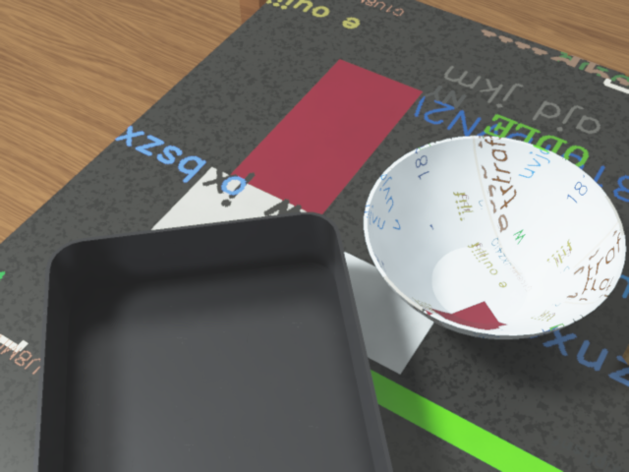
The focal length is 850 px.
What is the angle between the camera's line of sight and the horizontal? 51 degrees.
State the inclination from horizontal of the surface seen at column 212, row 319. 0 degrees.
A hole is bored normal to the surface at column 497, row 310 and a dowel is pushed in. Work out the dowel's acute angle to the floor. 90 degrees.
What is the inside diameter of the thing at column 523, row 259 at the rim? 14.0 centimetres.
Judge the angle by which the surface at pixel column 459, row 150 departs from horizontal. 66 degrees.
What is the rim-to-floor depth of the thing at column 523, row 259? 5.4 centimetres.
